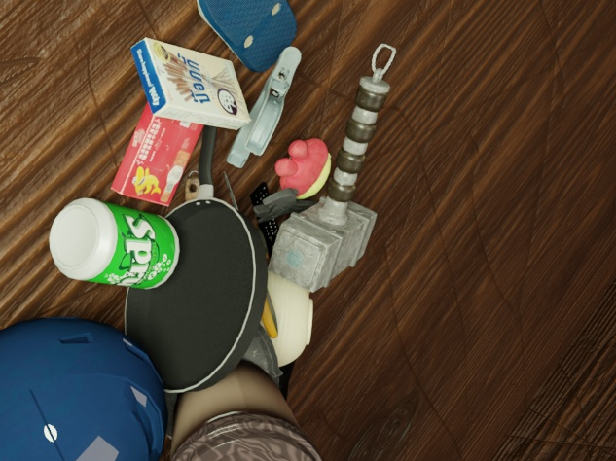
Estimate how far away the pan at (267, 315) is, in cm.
111.7
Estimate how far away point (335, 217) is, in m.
1.148
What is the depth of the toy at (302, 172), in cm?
125.3
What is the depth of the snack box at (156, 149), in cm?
102.8
